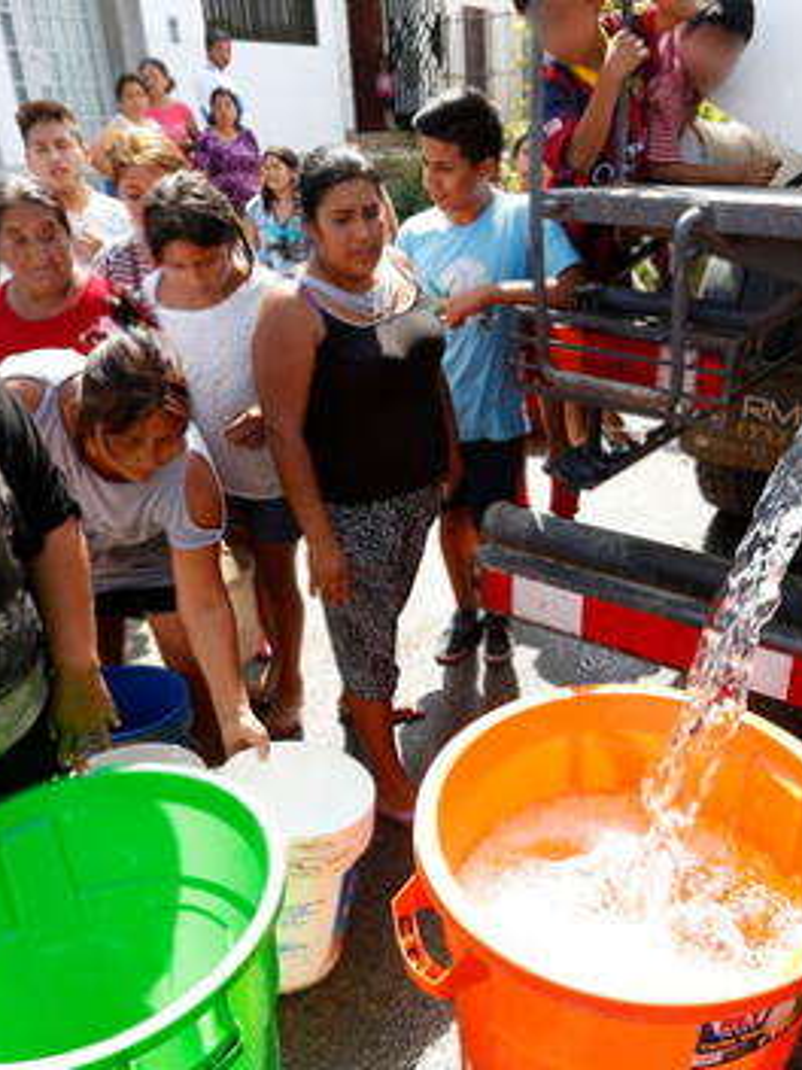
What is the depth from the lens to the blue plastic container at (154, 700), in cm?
255.3
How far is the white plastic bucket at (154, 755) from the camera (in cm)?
206.2
